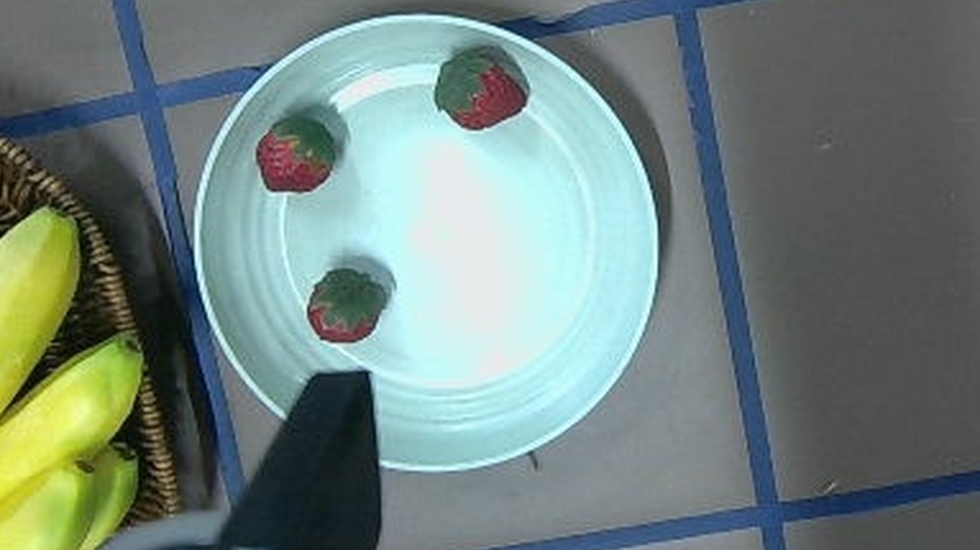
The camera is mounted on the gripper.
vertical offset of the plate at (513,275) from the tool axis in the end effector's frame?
Down 0.112 m.
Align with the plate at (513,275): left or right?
Left.
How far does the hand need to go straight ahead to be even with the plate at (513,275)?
~0.350 m.
